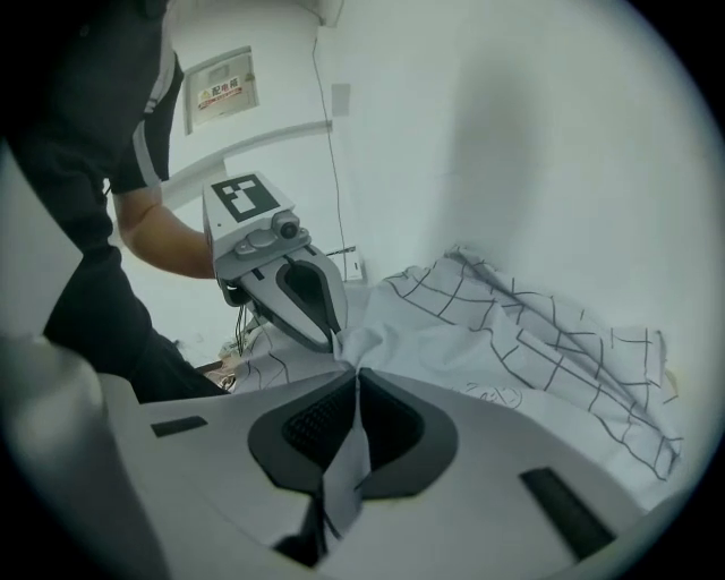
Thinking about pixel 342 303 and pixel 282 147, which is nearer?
pixel 342 303

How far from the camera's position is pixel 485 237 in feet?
1.223

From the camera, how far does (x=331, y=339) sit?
0.129 m

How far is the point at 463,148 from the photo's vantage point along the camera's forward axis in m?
0.322

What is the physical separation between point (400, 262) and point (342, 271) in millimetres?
488

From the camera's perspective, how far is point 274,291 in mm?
131

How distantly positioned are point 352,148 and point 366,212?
0.385 m

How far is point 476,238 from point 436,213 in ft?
0.530

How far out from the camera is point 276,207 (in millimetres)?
144

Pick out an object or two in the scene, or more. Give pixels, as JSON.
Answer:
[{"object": "cloth", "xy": [349, 455]}]

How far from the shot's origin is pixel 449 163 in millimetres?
382

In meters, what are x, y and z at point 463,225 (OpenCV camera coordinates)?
(0.284, -0.172, 0.425)

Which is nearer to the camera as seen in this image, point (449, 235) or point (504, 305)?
point (504, 305)

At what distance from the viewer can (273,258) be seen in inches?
5.79

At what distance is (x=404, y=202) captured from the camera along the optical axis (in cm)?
62.4

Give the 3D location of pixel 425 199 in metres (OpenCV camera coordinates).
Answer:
(0.212, -0.296, 0.525)

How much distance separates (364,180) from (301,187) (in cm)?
38.7

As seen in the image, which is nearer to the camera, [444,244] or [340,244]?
[444,244]
